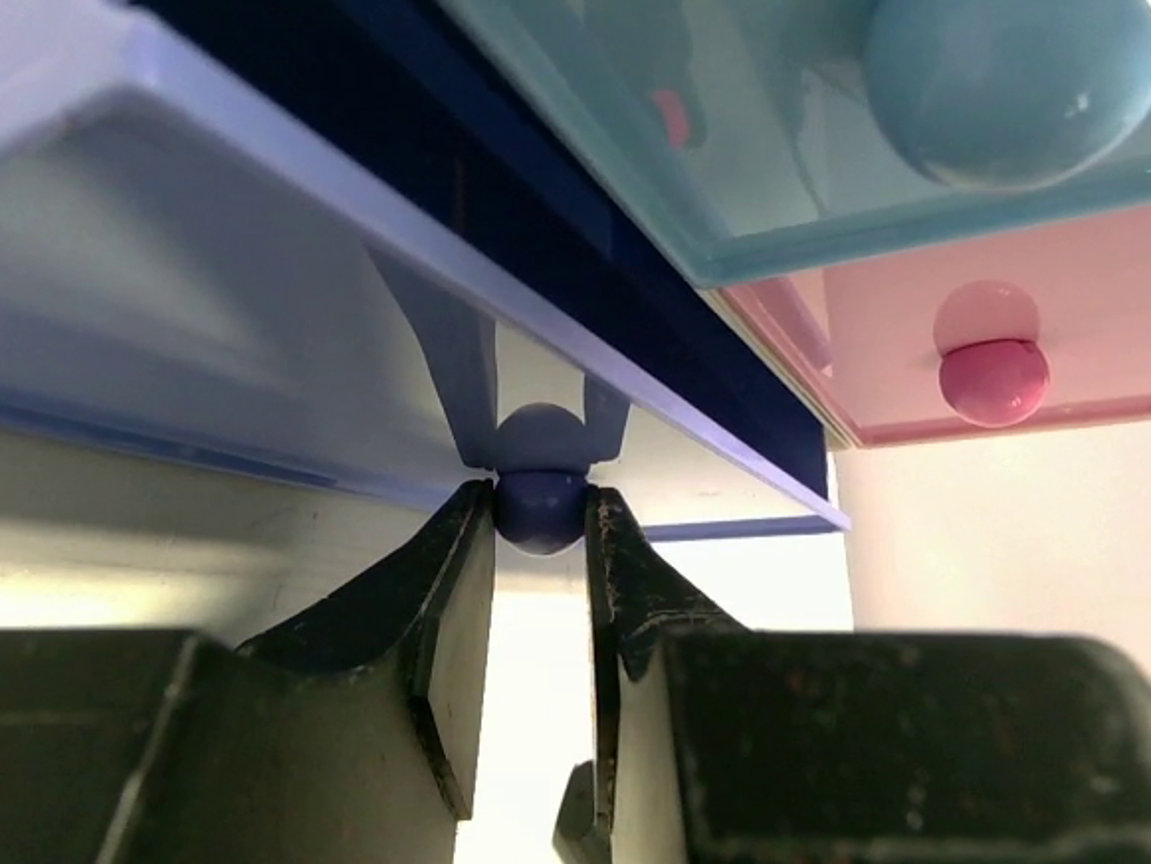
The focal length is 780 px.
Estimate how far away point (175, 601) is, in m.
0.118
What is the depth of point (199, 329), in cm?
7.7
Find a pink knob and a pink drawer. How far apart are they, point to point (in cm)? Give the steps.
Pink knob: at (993, 383), depth ≈ 15.0 cm
Pink drawer: at (1112, 290), depth ≈ 13.3 cm
Offset across the image ≈ 1.9 cm
Depth offset = 15.0 − 13.3 = 1.7 cm
Distance = √(offset across the image² + depth offset²) = √(1.9² + 1.7²) = 2.5 cm
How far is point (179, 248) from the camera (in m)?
0.062
